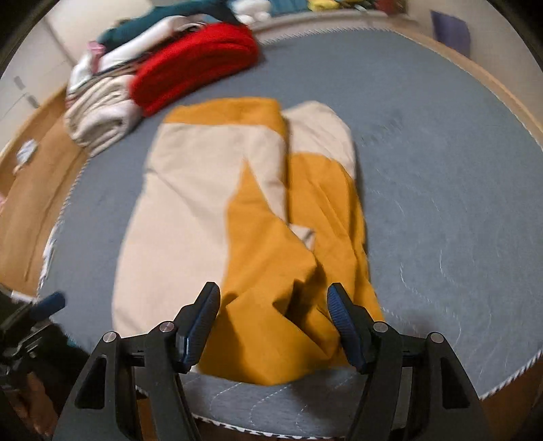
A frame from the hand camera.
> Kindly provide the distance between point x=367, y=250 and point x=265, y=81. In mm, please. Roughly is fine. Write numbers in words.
six hundred nineteen millimetres
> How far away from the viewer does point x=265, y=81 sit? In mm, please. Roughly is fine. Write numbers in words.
five hundred fifty-eight millimetres
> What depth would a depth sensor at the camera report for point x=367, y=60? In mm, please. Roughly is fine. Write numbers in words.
four hundred seventy-five millimetres
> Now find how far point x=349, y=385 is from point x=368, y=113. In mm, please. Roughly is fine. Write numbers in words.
four hundred forty-three millimetres
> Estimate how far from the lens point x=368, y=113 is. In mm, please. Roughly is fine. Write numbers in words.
three hundred forty-one millimetres
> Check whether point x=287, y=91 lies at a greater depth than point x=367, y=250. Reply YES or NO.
YES
